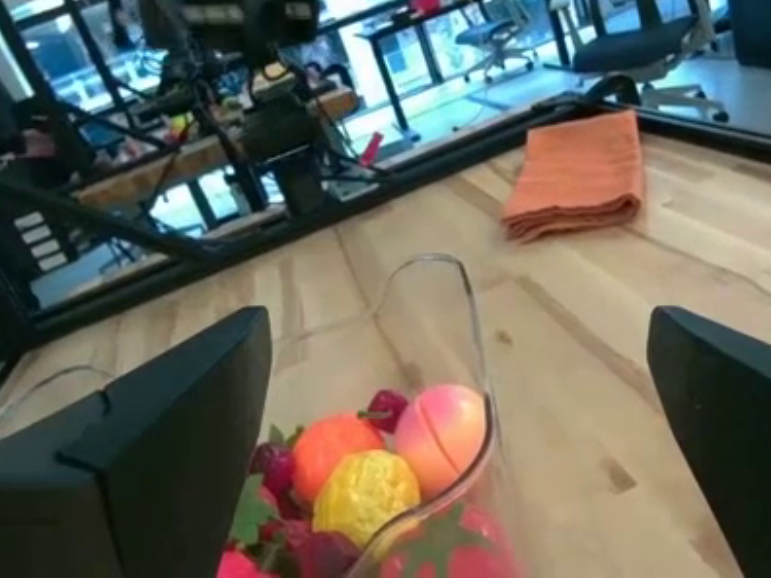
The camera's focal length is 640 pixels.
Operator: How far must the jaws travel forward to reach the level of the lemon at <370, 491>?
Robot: about 11.8cm
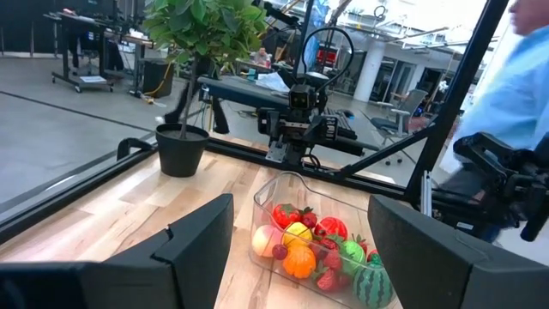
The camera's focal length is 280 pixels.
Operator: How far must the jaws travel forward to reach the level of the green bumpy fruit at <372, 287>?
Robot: about 19.4cm
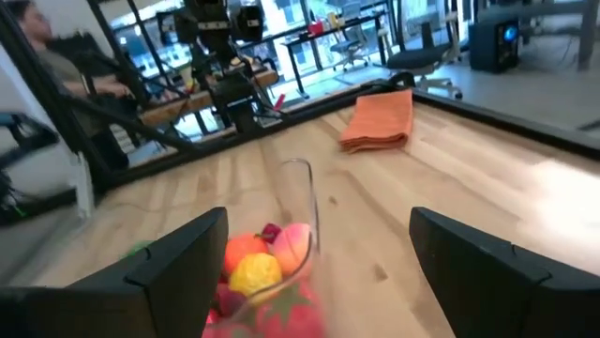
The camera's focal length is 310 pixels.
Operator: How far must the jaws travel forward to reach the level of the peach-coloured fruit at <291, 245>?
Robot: about 15.2cm
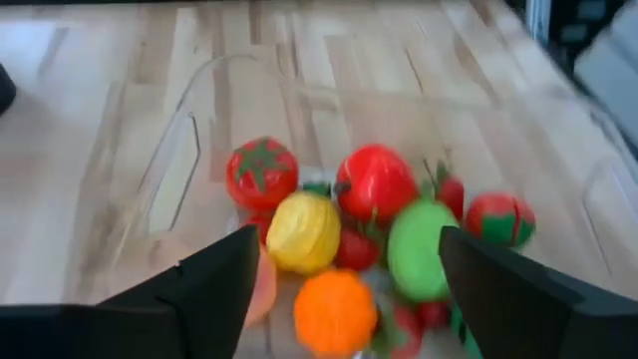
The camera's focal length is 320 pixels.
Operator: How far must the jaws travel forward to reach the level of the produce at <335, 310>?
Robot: about 5.6cm
